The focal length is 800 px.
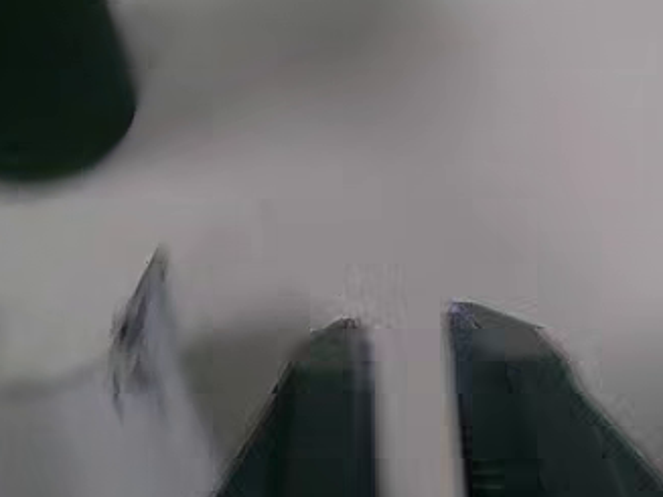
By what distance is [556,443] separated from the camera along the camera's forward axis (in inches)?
2.70

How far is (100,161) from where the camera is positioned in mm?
221

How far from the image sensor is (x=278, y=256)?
0.658 ft

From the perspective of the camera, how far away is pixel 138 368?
0.182 metres

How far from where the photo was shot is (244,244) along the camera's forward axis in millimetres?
205

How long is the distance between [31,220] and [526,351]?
0.169 metres

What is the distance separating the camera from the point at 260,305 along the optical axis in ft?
0.628

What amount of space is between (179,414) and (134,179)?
0.075 m

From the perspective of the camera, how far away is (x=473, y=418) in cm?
7.8

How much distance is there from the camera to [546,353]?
0.081 meters

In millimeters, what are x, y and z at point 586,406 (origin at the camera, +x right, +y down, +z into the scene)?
(24, 15, 76)

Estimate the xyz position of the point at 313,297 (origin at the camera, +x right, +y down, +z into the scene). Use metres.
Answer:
(-0.005, 0.012, 0.191)

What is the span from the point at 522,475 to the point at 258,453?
0.92 inches

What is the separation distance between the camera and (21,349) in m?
0.189

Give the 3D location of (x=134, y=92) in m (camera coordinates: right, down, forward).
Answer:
(-0.055, -0.043, 0.223)
